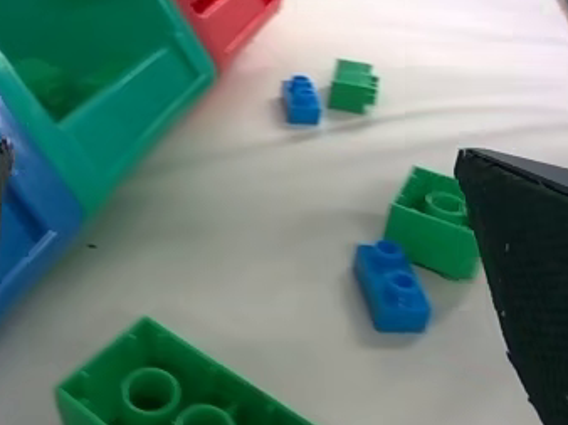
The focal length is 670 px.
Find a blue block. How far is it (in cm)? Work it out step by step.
Pixel: (397, 299)
Endpoints: (375, 243), (408, 332)
Size in the image = sqrt((408 - 375)^2 + (332 - 243)^2) = 95 px
Real size: about 3.0 cm
Distance from the camera = focal length * real size / size in the image = 670 * 3.0 / 95 = 21.2 cm
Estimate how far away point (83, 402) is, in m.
0.15
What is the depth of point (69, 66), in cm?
31.6
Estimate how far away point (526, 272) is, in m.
0.08
